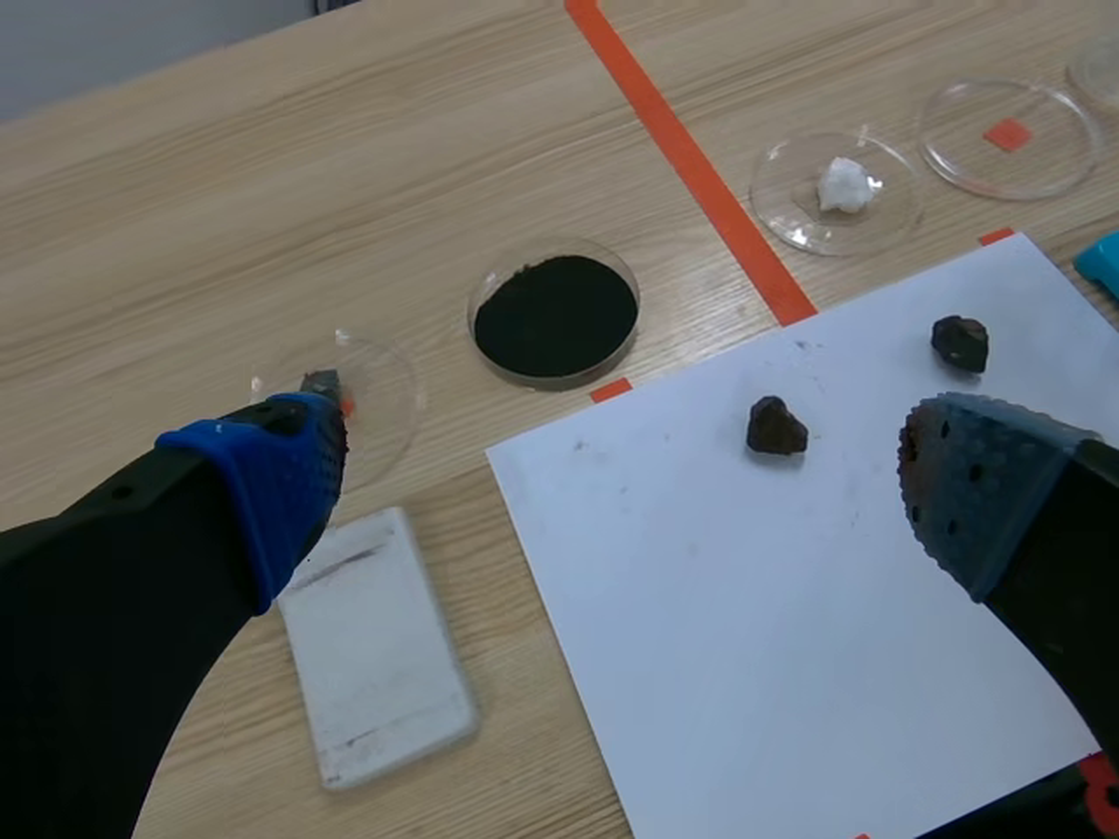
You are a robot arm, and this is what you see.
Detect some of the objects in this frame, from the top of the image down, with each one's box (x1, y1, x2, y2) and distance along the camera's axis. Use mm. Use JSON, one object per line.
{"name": "clear petri dish", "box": [918, 79, 1103, 201], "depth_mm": 385}
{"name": "clear petri dish", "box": [750, 131, 923, 255], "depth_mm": 385}
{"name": "white cotton ball", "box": [817, 157, 874, 213], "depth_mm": 365}
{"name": "white paper sheet", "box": [490, 236, 1119, 839], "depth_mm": 278}
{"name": "black powder", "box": [474, 255, 638, 378], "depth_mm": 357}
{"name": "dark brown rock", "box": [932, 315, 990, 374], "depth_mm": 312}
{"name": "clear petri dish", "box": [250, 329, 423, 493], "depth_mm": 349}
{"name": "blue object", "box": [156, 393, 346, 614], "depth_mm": 95}
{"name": "dark brown rock", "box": [747, 395, 808, 456], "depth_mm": 302}

